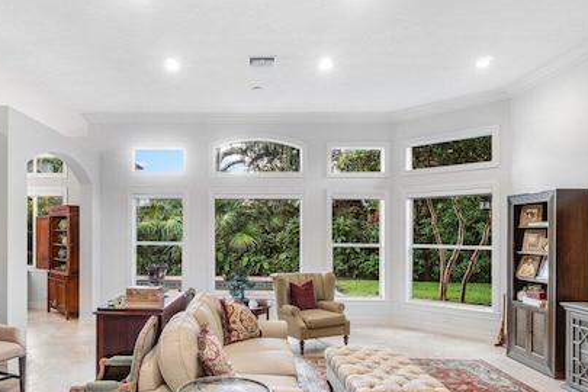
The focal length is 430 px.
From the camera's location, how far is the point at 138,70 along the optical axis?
5222 mm

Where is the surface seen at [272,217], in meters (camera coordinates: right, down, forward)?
(-0.35, 0.36, 7.13)

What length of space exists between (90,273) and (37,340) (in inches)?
48.1

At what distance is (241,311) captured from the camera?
162 inches

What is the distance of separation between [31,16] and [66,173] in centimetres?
511

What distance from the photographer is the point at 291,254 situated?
7142 millimetres

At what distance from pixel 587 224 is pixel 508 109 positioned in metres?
2.09

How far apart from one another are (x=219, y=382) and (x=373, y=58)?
12.3 ft

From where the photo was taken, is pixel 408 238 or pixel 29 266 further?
pixel 29 266

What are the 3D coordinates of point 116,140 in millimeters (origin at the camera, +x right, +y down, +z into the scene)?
(-2852, -881, 7108)

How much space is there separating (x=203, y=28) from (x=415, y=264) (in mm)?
4643

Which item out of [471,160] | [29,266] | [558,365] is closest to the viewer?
[558,365]

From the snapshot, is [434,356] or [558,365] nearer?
[558,365]

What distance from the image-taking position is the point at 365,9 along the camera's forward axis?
3.77m

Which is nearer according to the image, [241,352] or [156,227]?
[241,352]

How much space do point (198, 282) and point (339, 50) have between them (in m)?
4.19

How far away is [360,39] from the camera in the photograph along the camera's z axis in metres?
4.36

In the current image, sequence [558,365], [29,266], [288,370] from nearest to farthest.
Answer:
1. [288,370]
2. [558,365]
3. [29,266]

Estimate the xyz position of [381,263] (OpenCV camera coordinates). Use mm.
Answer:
(1425, 1113, 6939)

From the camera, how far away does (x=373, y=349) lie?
12.4 ft

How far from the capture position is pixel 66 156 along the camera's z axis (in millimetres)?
6111

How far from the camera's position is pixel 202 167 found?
701 centimetres

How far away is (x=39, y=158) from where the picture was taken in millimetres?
8480
